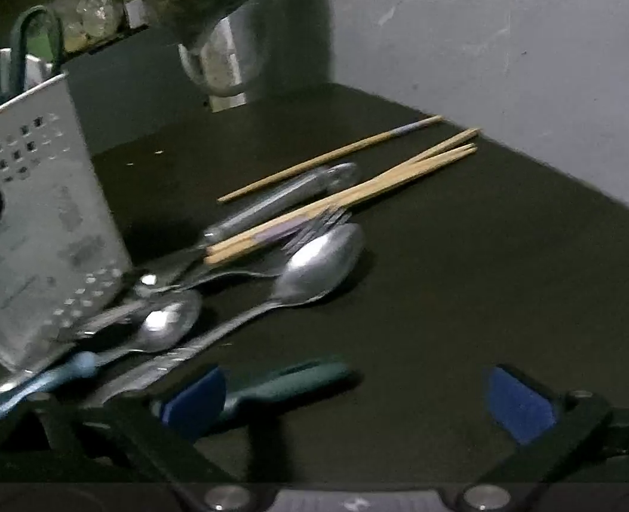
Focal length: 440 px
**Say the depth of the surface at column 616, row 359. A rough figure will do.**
About 16 cm from the camera.

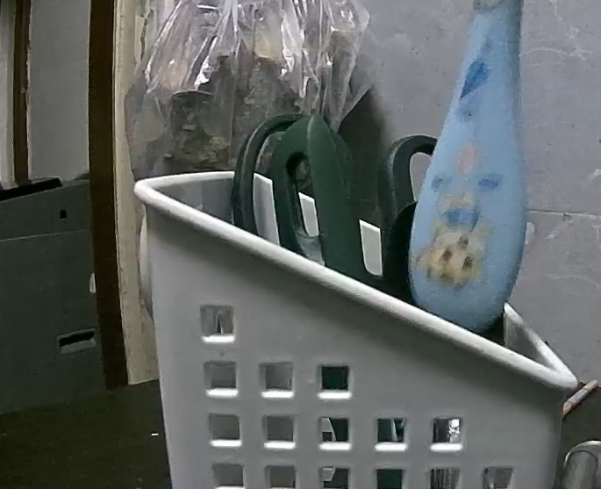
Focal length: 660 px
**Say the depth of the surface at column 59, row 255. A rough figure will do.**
About 111 cm from the camera.

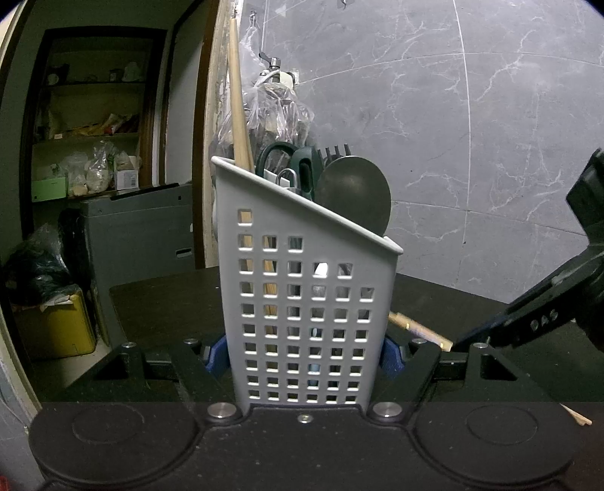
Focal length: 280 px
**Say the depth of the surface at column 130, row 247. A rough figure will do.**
About 94 cm from the camera.

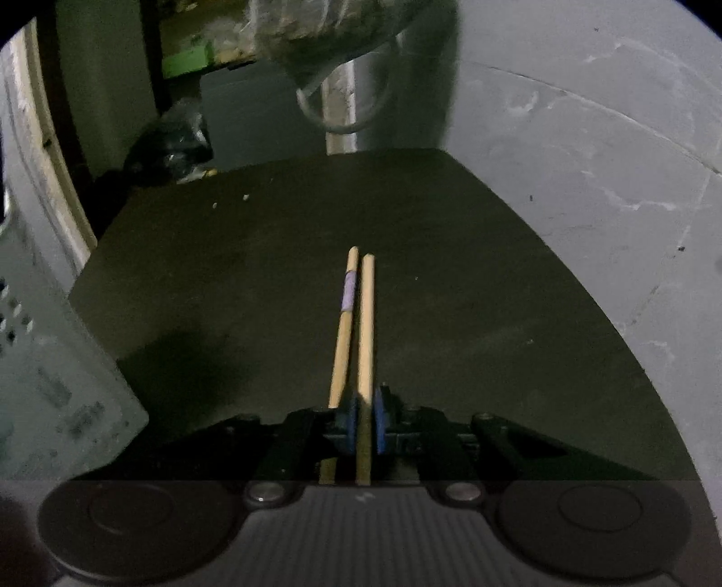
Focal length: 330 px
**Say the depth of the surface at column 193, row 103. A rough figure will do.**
About 131 cm from the camera.

